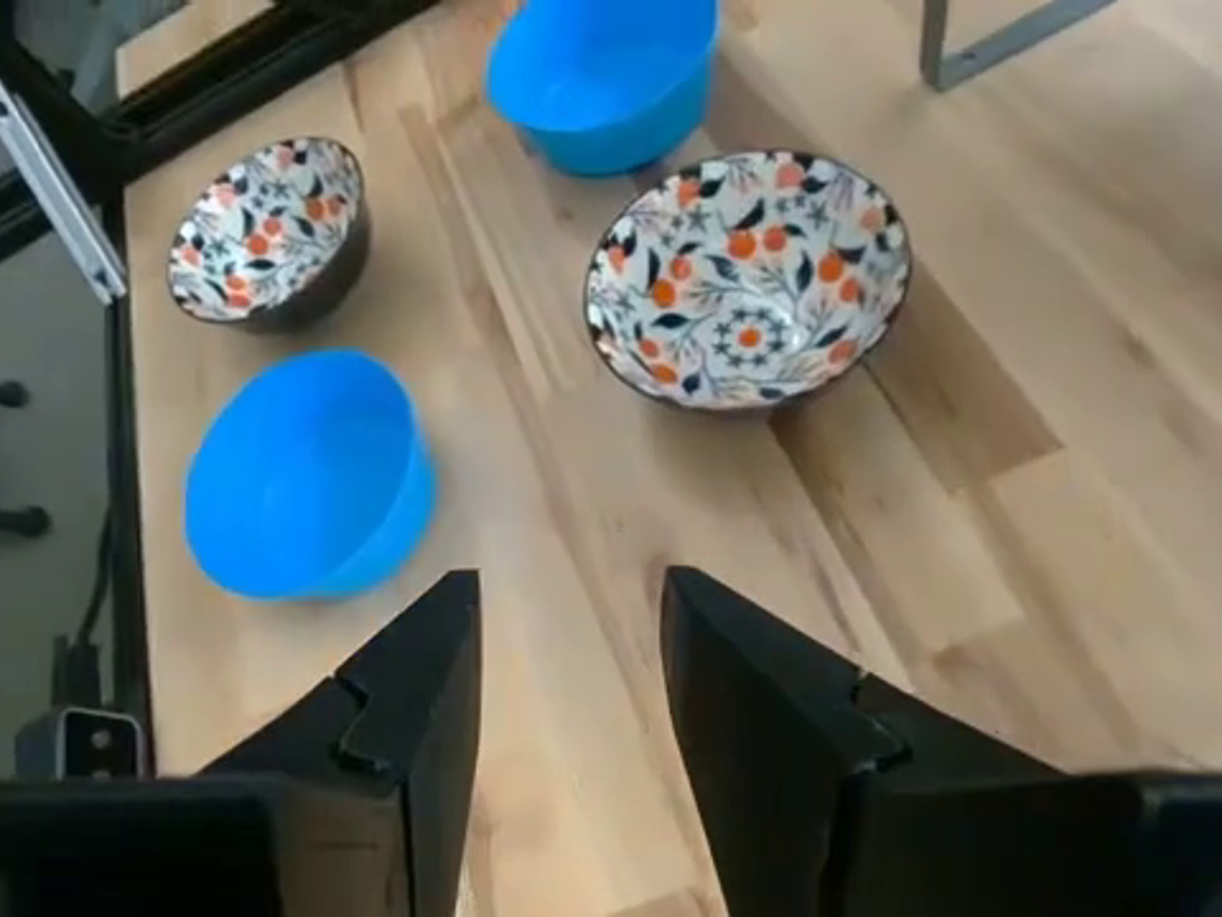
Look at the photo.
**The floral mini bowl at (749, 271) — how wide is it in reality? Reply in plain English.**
Roughly 0.121 meters.

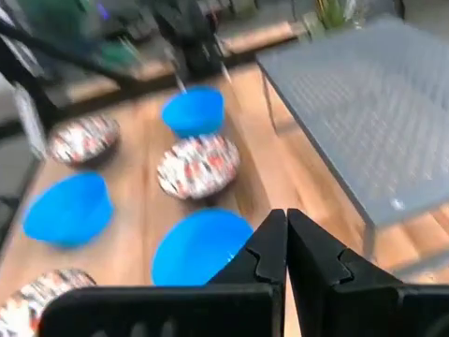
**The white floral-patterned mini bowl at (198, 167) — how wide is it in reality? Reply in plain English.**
Roughly 0.119 meters.

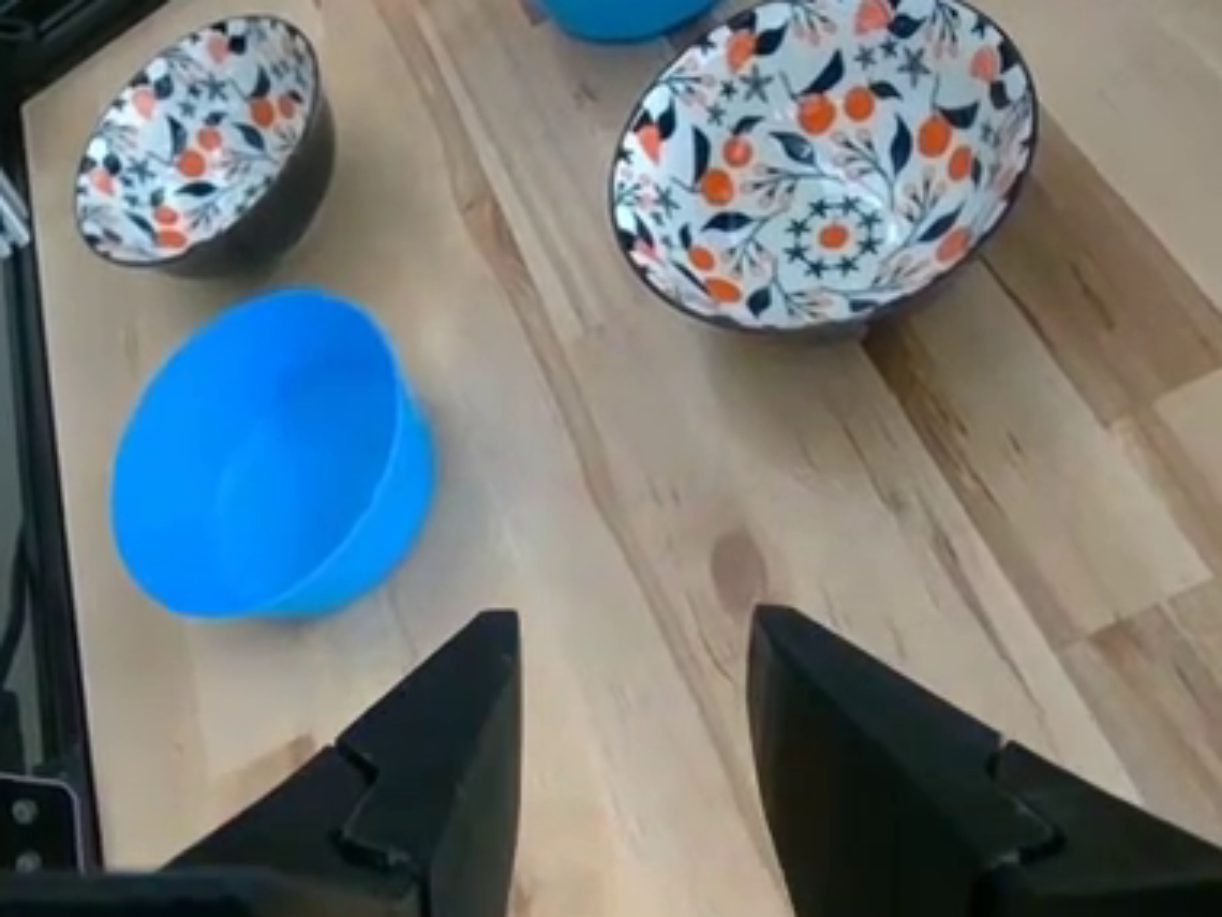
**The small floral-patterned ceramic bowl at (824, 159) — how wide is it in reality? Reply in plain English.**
Roughly 0.120 meters.

